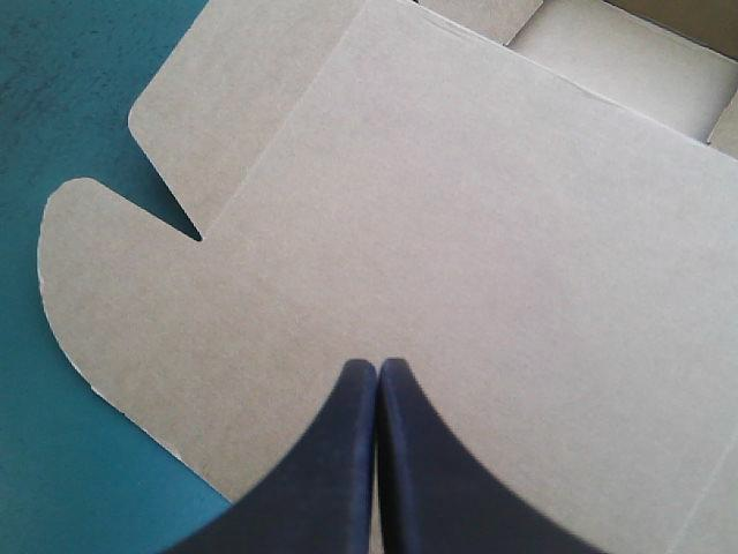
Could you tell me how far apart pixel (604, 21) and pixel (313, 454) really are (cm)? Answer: 47 centimeters
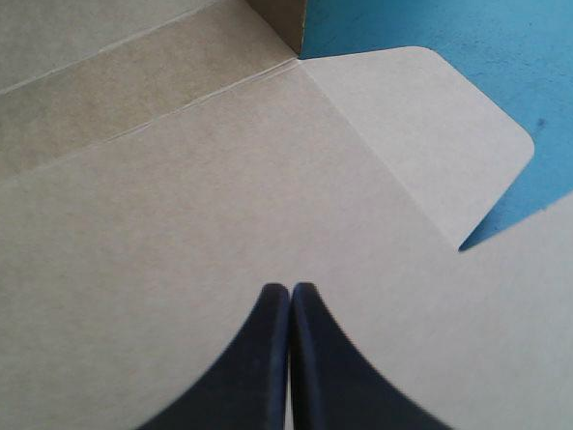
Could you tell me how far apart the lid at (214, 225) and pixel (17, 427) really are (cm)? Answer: 14 centimeters
